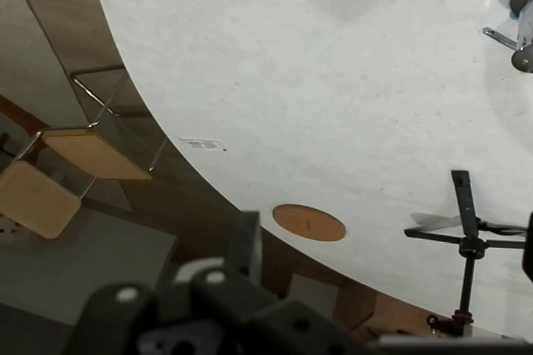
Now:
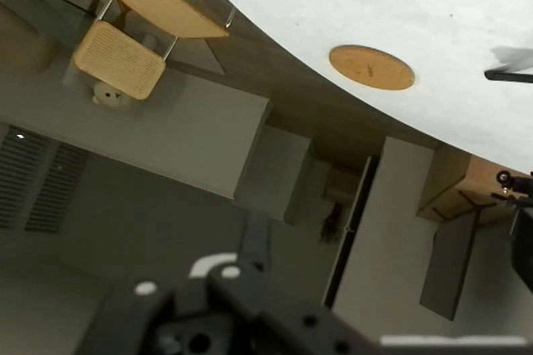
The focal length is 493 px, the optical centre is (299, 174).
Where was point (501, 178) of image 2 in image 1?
[430, 321]
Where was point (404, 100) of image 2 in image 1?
[334, 249]
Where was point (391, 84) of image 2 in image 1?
[325, 237]
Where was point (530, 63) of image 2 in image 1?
[440, 225]
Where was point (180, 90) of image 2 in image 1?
[82, 226]
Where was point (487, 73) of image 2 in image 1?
[406, 231]
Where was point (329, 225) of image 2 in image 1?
out of view
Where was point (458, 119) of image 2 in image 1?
[380, 266]
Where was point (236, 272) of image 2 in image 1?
on the gripper
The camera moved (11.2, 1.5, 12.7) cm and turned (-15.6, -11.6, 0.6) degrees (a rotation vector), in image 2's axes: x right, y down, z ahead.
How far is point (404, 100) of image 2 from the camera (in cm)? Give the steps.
Match in image 1: (334, 249)
Lens distortion: small
Without the rotation = (334, 249) rotated by (15.6, 11.6, -0.6) degrees = (438, 113)
Parallax in x = 438 - 404 = 34 px
Pixels from centre = 438 - 299 = 139 px
Depth = (focal length * move right - pixels from centre * move ahead) / parallax = (493 * 11.2 - 139 * 12.7) / 34 = (5521.6 - 1765.3) / 34 = 3756.3 / 34 = 110.5 cm
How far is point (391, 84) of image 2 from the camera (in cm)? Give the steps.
Match in image 1: (325, 237)
Lens distortion: small
Without the rotation = (325, 237) rotated by (15.6, 11.6, -0.6) degrees = (428, 100)
Parallax in x = 428 - 391 = 37 px
Pixels from centre = 428 - 299 = 129 px
Depth = (focal length * move right - pixels from centre * move ahead) / parallax = (493 * 11.2 - 129 * 12.7) / 37 = (5521.6 - 1638.3) / 37 = 3883.3 / 37 = 105.0 cm
